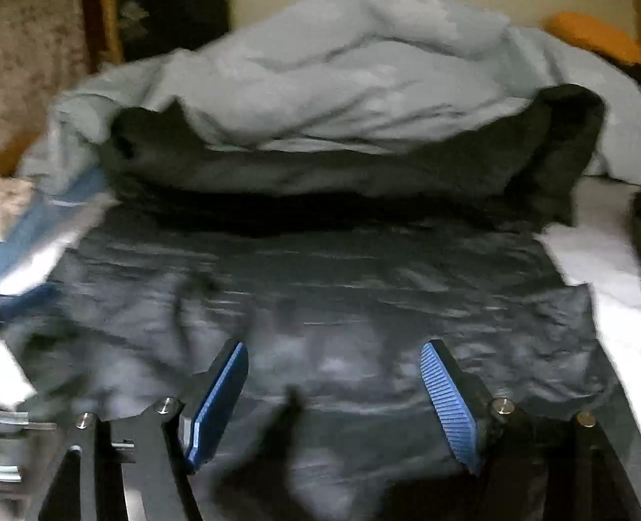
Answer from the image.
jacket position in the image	(336, 286)
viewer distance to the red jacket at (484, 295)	not in view
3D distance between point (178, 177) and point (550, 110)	36.0 centimetres
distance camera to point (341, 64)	41.0 centimetres
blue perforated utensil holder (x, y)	not in this picture
